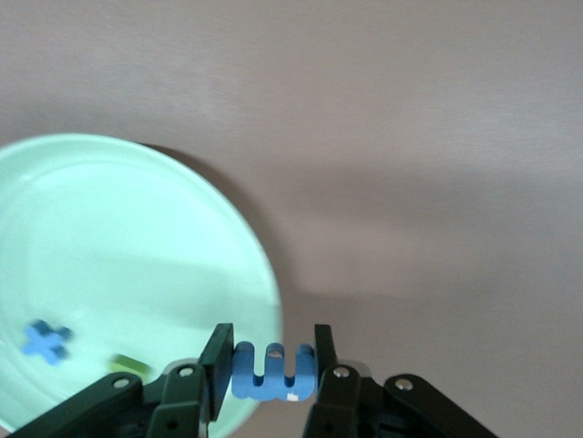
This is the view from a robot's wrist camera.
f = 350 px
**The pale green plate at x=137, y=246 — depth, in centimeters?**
20.8

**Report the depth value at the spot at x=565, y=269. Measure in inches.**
8.4

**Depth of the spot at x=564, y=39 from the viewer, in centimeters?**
18.5

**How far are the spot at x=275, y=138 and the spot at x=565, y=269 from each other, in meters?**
0.192

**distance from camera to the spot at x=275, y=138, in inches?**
7.8

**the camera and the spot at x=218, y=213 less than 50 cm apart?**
yep

